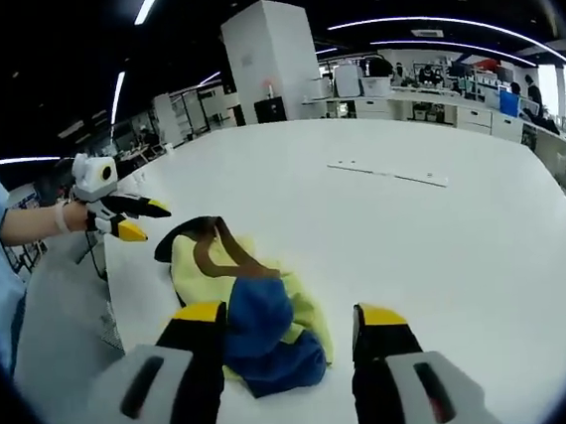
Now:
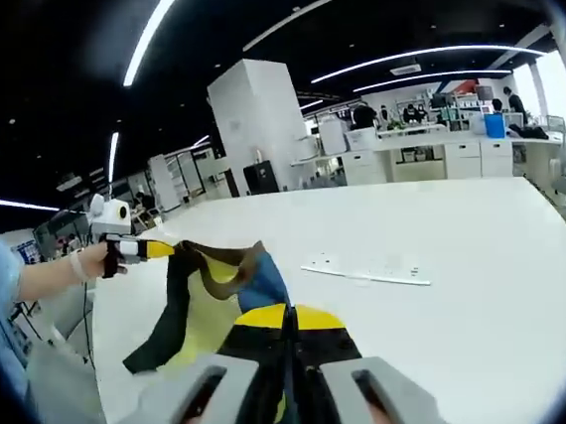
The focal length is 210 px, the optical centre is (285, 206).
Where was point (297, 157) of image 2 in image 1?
[309, 96]
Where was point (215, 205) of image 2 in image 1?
[230, 130]
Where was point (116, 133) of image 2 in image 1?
[122, 72]
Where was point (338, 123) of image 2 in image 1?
[354, 68]
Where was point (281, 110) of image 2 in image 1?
[296, 51]
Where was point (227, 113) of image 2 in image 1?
[240, 50]
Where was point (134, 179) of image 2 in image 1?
[137, 119]
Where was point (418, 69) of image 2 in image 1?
[440, 35]
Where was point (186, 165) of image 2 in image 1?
[191, 103]
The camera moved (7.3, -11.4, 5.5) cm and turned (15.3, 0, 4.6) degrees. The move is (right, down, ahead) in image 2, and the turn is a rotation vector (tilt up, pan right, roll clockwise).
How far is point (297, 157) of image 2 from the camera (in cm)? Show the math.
Match in image 1: (309, 96)
Lens distortion: too large to triangulate
Estimated depth ≈ 272.1 cm
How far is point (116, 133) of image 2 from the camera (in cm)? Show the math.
Match in image 1: (122, 72)
Lens distortion: too large to triangulate
Estimated depth ≈ 316.8 cm
